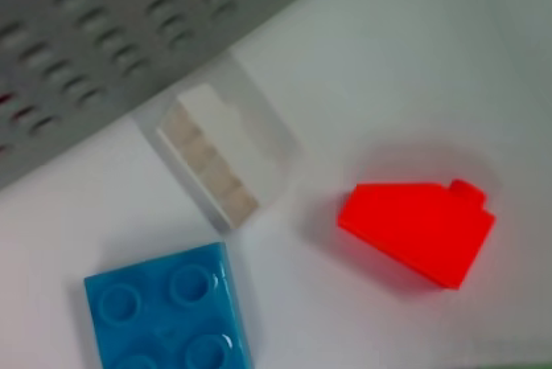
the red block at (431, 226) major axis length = 28 mm
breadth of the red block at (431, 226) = 19 mm
